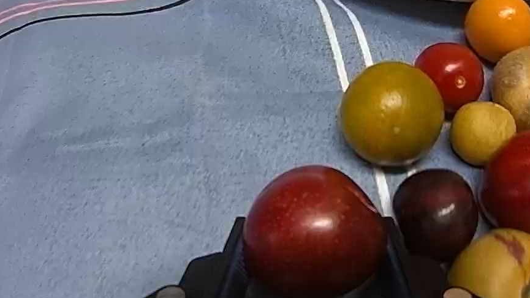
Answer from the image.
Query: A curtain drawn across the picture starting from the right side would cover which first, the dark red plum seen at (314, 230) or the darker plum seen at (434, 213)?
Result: the darker plum
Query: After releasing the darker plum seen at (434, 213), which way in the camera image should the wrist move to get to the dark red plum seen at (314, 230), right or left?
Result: left
